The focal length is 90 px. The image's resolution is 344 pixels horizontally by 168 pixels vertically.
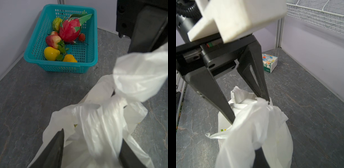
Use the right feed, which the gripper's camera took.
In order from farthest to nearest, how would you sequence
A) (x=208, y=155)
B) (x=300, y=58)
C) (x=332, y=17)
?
(x=300, y=58)
(x=208, y=155)
(x=332, y=17)

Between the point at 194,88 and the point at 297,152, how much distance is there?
36.0 centimetres

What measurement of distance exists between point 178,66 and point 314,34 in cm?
59.7

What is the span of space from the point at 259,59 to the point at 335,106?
447 mm

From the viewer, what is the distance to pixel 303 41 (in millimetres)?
579

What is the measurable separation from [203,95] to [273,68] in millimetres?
529

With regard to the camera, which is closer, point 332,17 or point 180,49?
point 180,49

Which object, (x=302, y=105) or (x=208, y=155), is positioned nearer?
(x=208, y=155)

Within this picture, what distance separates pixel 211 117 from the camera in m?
0.403

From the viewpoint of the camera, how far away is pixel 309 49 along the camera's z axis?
0.562 metres

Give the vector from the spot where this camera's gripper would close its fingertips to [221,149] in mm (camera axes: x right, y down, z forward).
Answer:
(-19, 1, -22)

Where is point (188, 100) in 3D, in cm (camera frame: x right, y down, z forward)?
(-38.5, 8.2, 46.4)

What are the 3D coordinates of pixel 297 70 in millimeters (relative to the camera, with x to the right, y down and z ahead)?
(221, -80, 593)

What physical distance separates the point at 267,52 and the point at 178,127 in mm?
687

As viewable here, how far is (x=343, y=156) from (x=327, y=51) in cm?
38.7

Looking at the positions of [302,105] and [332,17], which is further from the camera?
[302,105]

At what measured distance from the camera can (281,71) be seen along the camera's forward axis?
1.938 feet

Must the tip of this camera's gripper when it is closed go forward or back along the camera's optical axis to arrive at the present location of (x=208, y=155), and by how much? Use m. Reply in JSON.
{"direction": "forward", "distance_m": 0.220}

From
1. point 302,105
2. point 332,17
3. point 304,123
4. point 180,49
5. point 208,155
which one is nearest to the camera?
point 180,49

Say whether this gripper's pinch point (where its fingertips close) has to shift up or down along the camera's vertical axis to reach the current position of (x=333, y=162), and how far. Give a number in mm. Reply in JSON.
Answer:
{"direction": "down", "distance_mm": 170}

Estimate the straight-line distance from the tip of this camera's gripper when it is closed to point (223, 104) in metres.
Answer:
0.039

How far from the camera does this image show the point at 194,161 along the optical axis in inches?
2.93

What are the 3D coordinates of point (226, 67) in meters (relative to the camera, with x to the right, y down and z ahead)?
(-0.054, -0.025, 0.145)

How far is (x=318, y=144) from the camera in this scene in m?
0.345

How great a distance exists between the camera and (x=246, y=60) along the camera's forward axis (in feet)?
0.450

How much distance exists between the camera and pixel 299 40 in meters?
0.609

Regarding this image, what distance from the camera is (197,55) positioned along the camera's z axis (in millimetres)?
92
